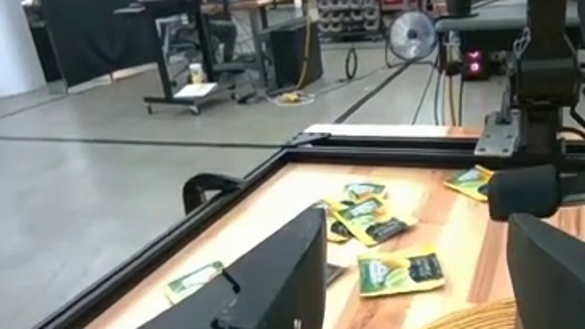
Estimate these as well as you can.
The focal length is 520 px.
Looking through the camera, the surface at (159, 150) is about 151 in away.
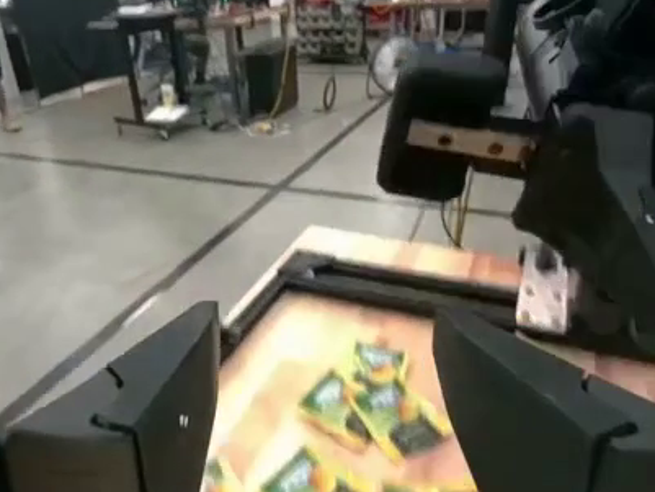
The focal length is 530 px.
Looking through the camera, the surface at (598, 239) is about 8 in away.
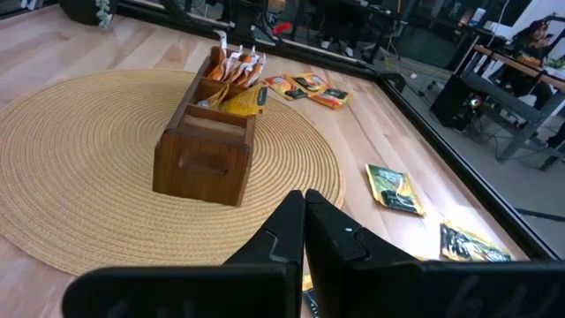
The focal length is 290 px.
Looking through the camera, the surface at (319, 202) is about 4 in away.
